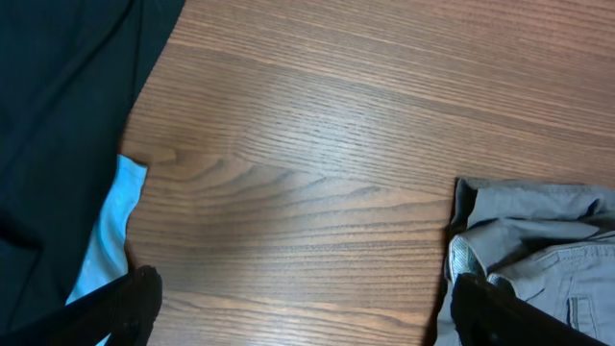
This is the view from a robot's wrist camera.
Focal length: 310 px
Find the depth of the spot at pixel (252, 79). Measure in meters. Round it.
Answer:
The z-distance from the camera to the spot at pixel (252, 79) is 0.27 meters.
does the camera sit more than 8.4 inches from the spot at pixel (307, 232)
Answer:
yes
